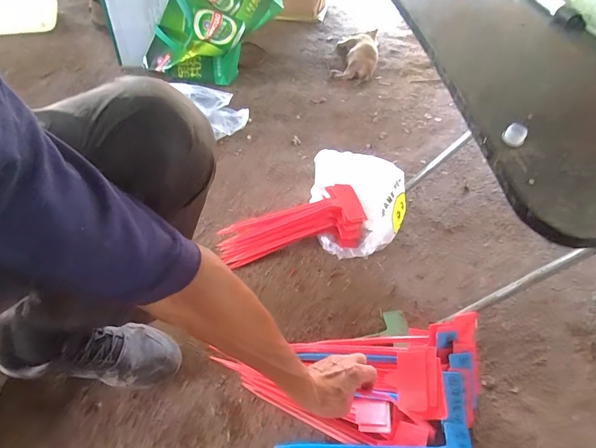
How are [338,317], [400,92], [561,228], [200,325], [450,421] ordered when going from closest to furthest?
[561,228] < [200,325] < [450,421] < [338,317] < [400,92]

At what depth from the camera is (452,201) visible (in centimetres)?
95.4

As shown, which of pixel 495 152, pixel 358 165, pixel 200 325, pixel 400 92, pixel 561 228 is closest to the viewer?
pixel 561 228

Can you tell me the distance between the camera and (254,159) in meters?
1.01

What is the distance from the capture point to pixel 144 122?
33.4 centimetres

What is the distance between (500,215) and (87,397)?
949 millimetres

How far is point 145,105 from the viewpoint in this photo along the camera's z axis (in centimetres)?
33.3

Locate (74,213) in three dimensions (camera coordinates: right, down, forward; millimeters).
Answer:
(-148, -7, 249)

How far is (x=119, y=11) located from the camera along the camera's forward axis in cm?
106.3

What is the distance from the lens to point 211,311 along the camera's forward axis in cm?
37.0

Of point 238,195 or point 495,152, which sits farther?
point 238,195

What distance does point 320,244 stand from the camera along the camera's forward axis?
83.1cm

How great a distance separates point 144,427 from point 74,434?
100 mm

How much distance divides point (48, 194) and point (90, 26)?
1.41 metres

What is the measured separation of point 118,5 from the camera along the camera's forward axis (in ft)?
3.44

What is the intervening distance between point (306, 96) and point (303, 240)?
0.59m

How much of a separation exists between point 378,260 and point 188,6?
884 millimetres

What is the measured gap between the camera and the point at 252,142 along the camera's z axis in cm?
105.7

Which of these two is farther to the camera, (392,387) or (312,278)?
(312,278)

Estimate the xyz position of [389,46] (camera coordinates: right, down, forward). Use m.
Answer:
(0.374, -0.719, 1.528)

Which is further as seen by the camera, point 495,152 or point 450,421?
point 450,421

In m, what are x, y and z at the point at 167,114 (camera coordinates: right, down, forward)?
(-0.116, -0.097, 0.334)

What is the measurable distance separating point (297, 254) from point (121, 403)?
16.73 inches
